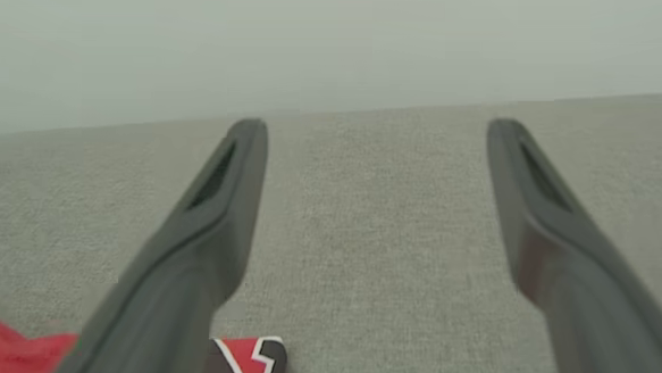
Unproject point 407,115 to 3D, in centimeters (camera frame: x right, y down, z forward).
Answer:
(6.7, -6.3, 48.3)

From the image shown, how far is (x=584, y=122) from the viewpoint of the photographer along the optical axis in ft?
1.402

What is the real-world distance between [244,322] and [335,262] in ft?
0.191

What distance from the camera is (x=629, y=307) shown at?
0.069 metres

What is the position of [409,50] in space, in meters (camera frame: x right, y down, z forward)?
(0.092, -0.162, 0.639)

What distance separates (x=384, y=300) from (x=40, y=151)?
1.219ft

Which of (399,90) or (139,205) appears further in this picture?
(399,90)

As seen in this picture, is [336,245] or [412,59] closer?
[336,245]

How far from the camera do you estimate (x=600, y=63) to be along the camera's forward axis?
2.014 ft

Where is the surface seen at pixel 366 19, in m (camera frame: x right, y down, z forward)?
(0.040, -0.194, 0.626)

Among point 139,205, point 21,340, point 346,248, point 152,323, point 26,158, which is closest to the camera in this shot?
point 152,323

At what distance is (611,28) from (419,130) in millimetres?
314

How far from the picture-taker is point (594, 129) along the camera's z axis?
415 millimetres

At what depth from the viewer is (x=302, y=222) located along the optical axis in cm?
35.2

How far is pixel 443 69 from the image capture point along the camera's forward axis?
64.7cm

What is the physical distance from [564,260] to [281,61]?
0.622m

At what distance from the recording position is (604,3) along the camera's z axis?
57.6cm

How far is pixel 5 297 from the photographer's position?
0.334 meters

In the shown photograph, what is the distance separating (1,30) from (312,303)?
0.639m

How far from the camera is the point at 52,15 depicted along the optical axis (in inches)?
27.01

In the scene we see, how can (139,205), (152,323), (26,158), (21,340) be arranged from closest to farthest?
(152,323) < (21,340) < (139,205) < (26,158)

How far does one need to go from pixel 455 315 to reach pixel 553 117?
0.772 ft

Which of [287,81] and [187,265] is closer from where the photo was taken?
[187,265]
